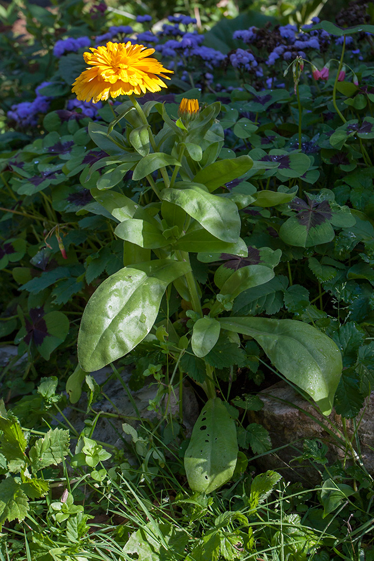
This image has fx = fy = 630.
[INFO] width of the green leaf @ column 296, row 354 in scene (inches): 1.4
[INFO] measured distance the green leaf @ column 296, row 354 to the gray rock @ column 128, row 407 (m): 0.156
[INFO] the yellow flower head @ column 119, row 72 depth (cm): 38.2
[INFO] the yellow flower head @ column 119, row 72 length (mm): 60
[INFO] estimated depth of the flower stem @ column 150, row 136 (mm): 422
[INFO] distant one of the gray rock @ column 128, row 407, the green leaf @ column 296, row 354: gray rock
